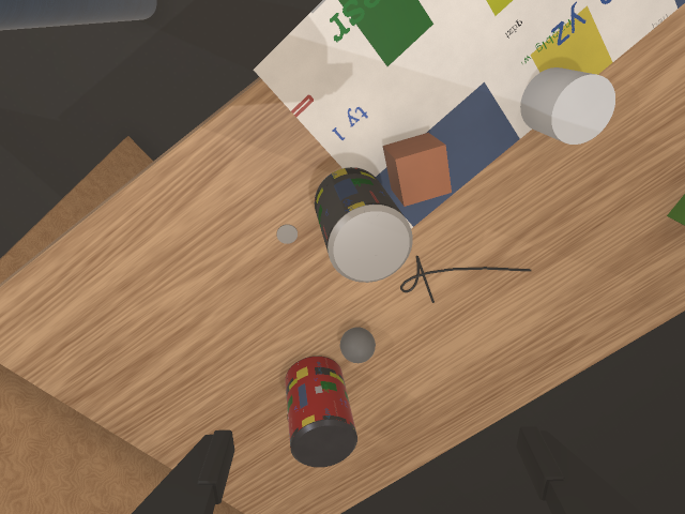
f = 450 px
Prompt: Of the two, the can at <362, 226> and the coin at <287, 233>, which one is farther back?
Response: coin

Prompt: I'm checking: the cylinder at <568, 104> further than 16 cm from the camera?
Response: Yes

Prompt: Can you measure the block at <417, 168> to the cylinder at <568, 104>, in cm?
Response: 14.6

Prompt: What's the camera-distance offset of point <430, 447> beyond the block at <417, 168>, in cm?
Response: 27.3

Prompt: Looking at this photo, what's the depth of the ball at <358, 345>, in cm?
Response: 52.4

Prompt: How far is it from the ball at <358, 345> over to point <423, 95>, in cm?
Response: 27.9

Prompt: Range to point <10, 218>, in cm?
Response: 126.8

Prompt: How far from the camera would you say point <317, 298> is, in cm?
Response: 52.9

